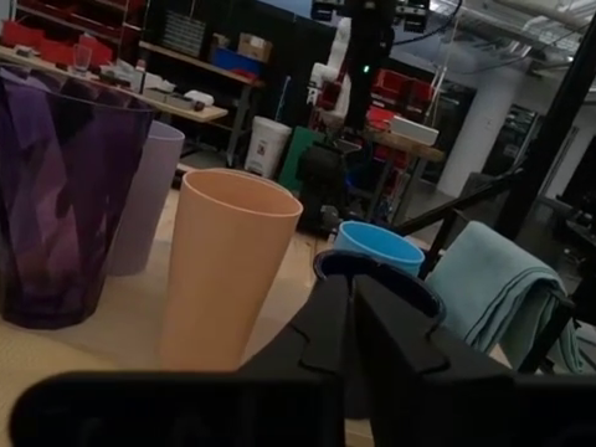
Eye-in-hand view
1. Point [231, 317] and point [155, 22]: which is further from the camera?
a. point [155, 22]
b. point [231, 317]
a
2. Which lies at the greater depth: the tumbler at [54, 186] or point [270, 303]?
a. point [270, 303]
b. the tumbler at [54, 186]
a
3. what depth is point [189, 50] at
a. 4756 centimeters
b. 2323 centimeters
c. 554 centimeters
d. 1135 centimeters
c
